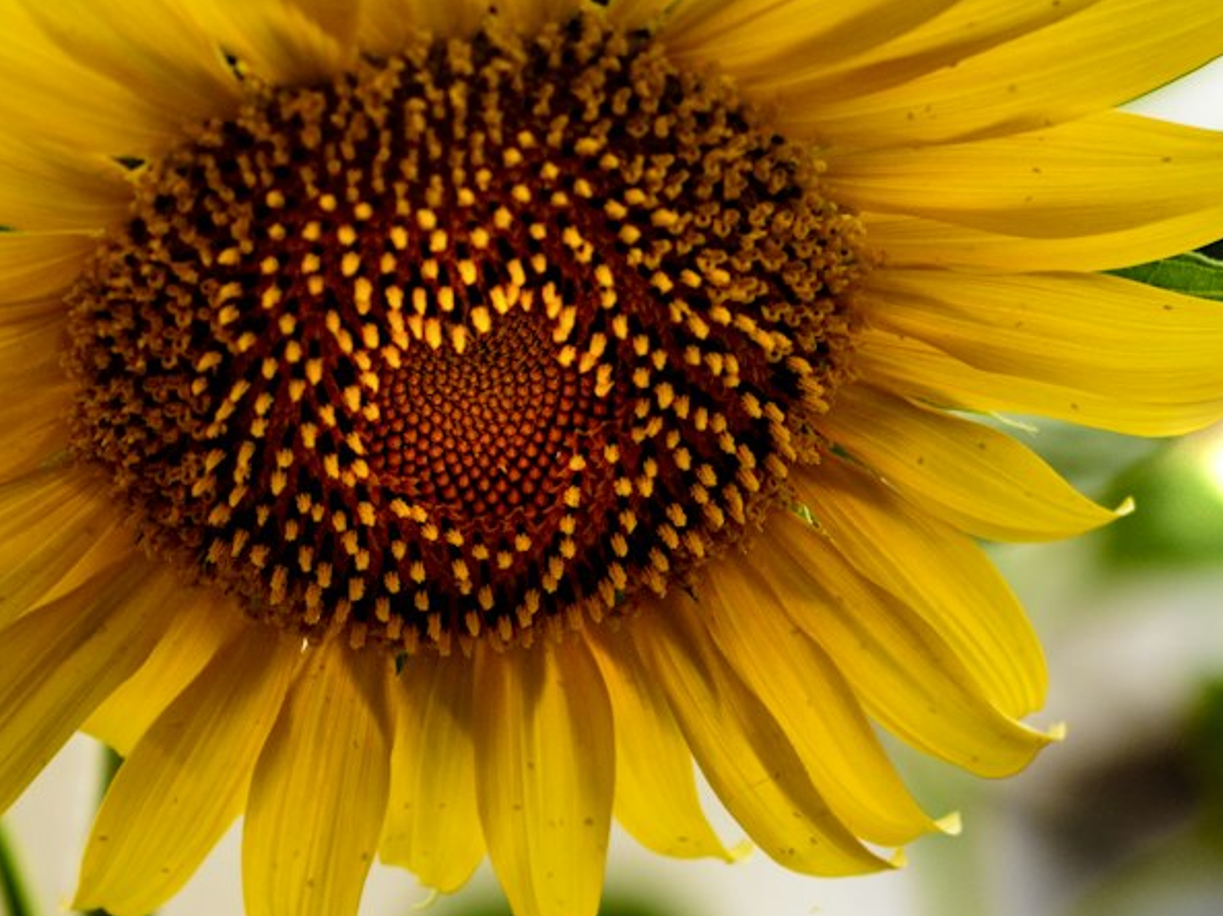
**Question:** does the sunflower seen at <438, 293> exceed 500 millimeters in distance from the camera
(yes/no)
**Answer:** no

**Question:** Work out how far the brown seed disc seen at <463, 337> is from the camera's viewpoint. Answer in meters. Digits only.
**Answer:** 0.308

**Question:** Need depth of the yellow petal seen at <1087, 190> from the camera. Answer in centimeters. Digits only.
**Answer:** 30.2

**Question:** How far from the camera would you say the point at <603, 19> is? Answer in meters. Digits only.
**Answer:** 0.297

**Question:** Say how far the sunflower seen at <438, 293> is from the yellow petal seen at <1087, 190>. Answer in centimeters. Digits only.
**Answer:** 6.4

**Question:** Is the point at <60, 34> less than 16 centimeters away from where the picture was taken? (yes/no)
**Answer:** no

